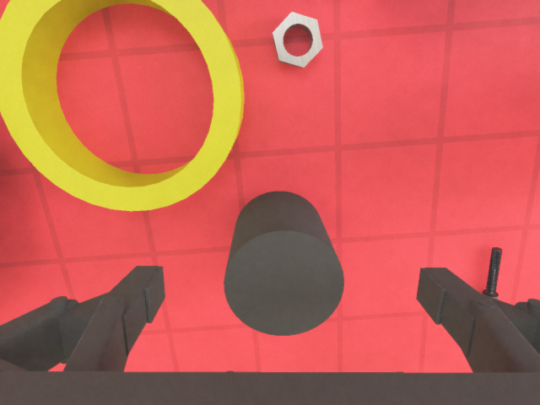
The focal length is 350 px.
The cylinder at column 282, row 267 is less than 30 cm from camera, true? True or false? true
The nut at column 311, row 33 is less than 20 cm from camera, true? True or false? true
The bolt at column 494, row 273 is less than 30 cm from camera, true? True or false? true
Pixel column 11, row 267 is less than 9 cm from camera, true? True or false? false
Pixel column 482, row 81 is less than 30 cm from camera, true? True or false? true
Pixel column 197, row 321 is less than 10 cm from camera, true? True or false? false
